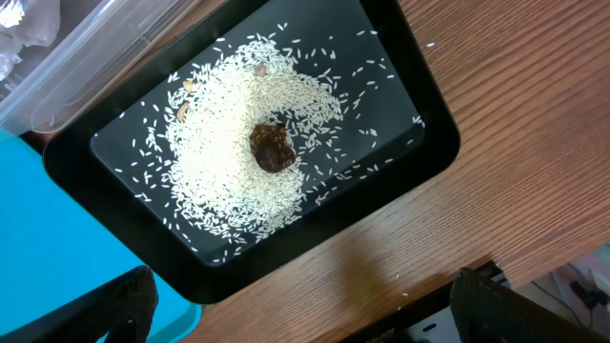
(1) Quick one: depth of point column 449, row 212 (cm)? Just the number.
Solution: 31.3
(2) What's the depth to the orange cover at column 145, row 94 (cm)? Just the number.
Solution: Not in this picture
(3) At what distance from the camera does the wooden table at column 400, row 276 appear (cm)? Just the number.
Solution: 34.0
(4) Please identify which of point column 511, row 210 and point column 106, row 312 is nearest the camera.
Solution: point column 106, row 312
